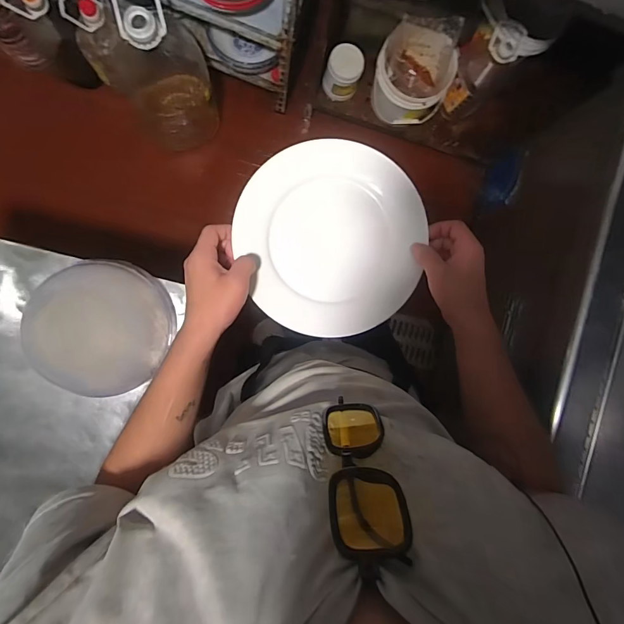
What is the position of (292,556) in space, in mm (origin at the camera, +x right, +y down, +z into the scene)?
(-11, 138, 213)

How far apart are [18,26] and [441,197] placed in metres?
1.46

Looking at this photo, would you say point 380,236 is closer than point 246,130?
Yes

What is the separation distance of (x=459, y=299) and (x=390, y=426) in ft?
0.67

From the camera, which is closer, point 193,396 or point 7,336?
point 193,396

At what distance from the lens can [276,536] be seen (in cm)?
22.0

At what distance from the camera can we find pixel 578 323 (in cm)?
75.7

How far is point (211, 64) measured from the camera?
4.267 feet

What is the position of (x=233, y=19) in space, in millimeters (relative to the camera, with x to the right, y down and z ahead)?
(-225, -833, 1078)

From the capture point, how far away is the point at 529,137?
115.1 cm

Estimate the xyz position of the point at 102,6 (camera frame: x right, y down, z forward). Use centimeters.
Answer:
(-59.9, -87.5, 108.2)

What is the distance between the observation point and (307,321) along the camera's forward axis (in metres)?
0.50

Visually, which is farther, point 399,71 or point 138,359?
point 399,71

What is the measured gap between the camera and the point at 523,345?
91.4cm

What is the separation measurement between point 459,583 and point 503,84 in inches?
58.92

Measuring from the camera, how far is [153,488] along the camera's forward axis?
10.29 inches

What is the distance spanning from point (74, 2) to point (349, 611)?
1547 mm

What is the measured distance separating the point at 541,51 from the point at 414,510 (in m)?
1.41

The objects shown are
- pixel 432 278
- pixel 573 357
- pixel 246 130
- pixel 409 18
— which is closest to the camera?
pixel 432 278

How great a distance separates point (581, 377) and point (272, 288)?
668mm

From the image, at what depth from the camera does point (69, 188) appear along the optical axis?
158.6 centimetres

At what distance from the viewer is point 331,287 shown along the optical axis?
1.670ft

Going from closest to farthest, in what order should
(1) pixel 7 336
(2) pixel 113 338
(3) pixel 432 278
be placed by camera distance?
(3) pixel 432 278
(2) pixel 113 338
(1) pixel 7 336
